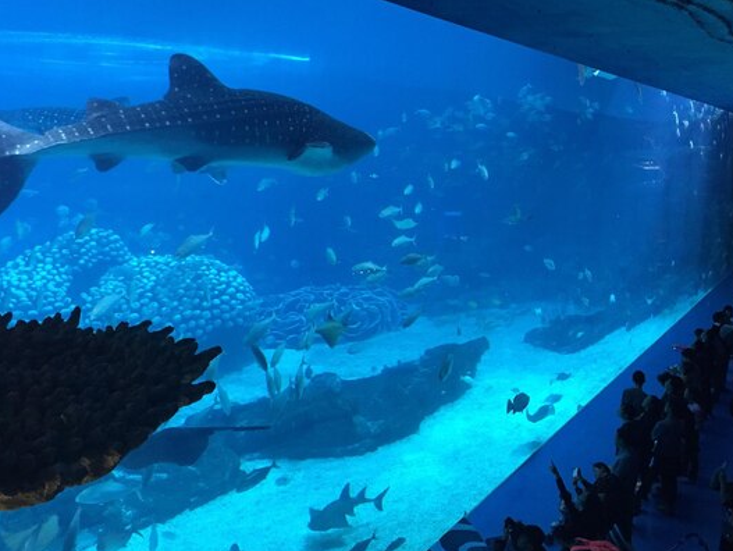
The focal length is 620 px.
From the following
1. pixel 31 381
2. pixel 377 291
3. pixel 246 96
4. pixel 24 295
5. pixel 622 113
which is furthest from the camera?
pixel 622 113

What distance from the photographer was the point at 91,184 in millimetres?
49806

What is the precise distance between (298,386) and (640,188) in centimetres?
2096

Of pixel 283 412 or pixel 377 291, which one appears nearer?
pixel 283 412

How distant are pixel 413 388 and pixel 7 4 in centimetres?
3320

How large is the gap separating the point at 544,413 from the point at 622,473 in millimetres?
6572

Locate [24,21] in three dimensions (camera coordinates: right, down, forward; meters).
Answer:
(-20.99, -15.56, 36.67)

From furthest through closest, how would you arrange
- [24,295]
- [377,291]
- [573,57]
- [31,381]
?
[377,291]
[24,295]
[573,57]
[31,381]

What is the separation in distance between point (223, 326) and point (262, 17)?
35.6 meters

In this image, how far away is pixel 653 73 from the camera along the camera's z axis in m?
9.09

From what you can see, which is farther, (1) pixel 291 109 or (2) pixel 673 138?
(2) pixel 673 138

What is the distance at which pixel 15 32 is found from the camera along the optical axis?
38.5 metres

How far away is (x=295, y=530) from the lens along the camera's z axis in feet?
27.9

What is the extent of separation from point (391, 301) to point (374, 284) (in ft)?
7.25

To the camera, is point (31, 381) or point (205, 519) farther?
point (205, 519)

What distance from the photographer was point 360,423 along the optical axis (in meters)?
11.5

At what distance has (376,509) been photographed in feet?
28.4

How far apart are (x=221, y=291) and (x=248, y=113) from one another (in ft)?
33.8

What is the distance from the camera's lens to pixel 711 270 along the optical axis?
18586 mm

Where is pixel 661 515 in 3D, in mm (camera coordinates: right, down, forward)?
(2619, 2133, 5655)

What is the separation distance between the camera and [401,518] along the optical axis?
8.34 meters

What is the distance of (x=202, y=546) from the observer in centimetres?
864

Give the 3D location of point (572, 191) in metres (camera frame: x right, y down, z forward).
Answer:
(9.52, -3.91, 28.88)
